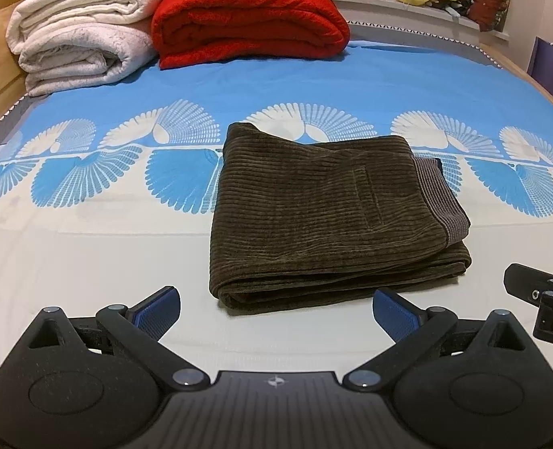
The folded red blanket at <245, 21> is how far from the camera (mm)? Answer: 683 mm
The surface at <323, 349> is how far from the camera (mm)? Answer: 294 mm
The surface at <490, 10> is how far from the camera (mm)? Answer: 876 mm
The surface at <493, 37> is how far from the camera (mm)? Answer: 991 mm
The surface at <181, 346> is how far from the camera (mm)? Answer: 299 mm
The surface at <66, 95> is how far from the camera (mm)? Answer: 759 mm
